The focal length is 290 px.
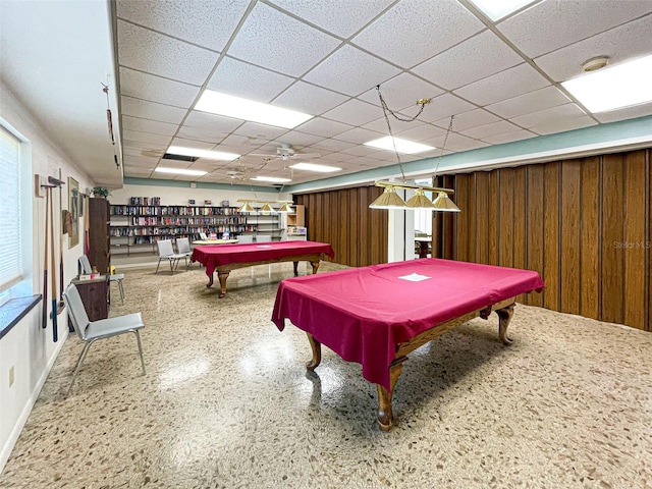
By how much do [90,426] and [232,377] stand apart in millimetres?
963

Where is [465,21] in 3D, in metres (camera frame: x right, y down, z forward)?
(0.84, -1.35, 1.73)

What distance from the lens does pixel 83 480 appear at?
151 centimetres

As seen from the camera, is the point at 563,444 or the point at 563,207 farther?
the point at 563,207

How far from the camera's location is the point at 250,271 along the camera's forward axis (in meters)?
7.36

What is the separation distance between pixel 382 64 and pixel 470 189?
3.77 meters

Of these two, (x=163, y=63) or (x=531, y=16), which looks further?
(x=163, y=63)

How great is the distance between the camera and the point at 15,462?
1.62 m

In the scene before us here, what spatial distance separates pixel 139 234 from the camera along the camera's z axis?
7941mm

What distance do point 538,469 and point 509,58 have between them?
2.69m

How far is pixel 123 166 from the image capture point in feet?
20.0

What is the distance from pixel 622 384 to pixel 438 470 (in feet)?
6.63

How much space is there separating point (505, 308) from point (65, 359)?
453 centimetres

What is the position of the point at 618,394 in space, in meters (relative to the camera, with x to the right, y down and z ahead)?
(2.30, 1.18, 2.25)

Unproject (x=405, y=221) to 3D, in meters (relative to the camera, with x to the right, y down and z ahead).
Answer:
(1.95, -0.56, 6.98)

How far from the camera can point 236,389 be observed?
2322 mm

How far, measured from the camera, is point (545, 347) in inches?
121

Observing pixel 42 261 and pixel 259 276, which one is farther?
pixel 259 276

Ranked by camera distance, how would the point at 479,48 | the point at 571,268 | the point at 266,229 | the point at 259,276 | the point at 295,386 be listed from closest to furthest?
the point at 479,48, the point at 295,386, the point at 571,268, the point at 259,276, the point at 266,229

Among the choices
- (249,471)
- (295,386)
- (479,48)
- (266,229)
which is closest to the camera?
(249,471)

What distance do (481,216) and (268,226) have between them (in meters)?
7.19

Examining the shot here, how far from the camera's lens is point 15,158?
6.98 ft

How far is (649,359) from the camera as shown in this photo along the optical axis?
2.82 m
